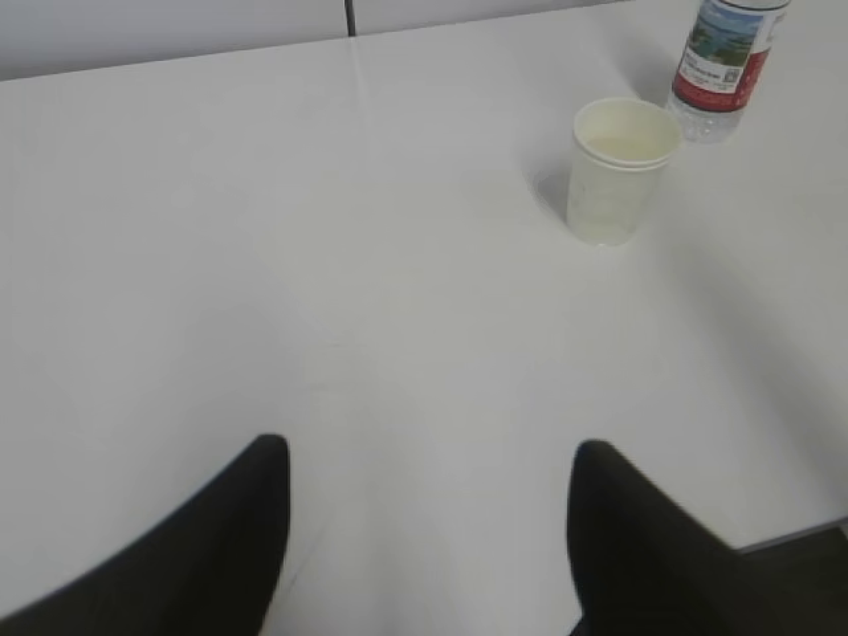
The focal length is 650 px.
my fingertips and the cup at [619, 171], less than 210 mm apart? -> nope
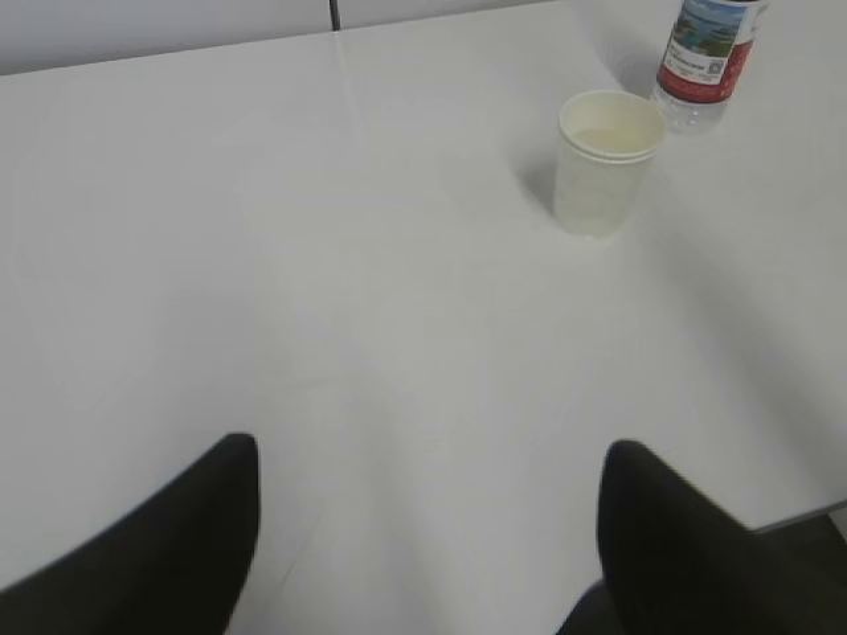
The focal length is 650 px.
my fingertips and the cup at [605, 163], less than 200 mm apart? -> nope
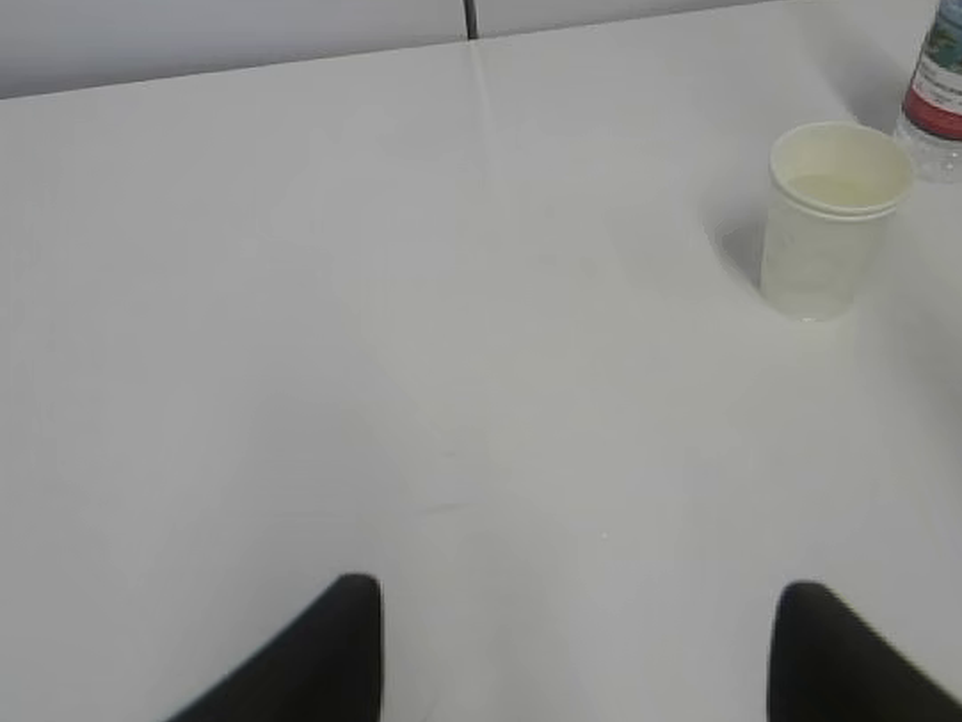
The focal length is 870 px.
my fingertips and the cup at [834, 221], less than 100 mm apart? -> nope
